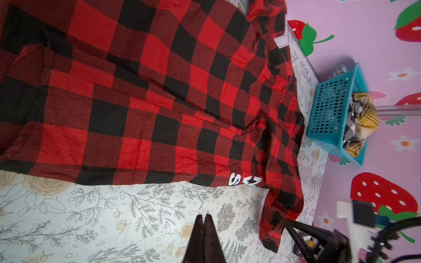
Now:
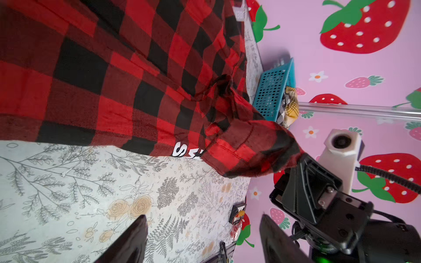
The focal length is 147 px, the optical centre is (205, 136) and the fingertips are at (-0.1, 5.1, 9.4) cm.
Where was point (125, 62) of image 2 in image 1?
[190, 118]
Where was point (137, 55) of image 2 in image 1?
[198, 112]
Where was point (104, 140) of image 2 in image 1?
[179, 179]
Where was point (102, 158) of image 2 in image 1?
[176, 190]
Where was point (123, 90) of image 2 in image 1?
[190, 138]
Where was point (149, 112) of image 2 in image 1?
[208, 151]
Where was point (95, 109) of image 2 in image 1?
[173, 157]
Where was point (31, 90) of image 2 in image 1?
[141, 152]
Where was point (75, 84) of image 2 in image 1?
[162, 142]
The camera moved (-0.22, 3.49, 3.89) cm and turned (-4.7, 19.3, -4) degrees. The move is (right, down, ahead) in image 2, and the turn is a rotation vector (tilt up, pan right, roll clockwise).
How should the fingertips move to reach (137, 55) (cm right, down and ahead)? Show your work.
In image 1: (198, 112)
Lens distortion: small, but non-square pixels can throw off triangulation
Depth ≈ 19.4 cm
Right of the camera ≈ -9.0 cm
Down from the camera ≈ -9.9 cm
From the fingertips = (right, down, depth) − fingertips = (-9.0, -9.9, 19.4) − (-0.1, 5.1, 9.4) = (-8.9, -15.0, 10.0) cm
Between the fingers? no
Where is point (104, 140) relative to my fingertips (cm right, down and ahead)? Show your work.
In image 1: (179, 179)
Lens distortion: small, but non-square pixels can throw off triangulation
Depth ≈ 16.9 cm
Right of the camera = (x − centre x) × depth ÷ focal length = (104 − 205) × 16.9 ÷ 147 = -11.6 cm
Down from the camera = (y − centre y) × depth ÷ focal length = (140 − 136) × 16.9 ÷ 147 = 0.5 cm
From the fingertips = (right, down, depth) − fingertips = (-11.6, 0.5, 16.9) − (-0.1, 5.1, 9.4) = (-11.5, -4.6, 7.5) cm
Between the fingers? no
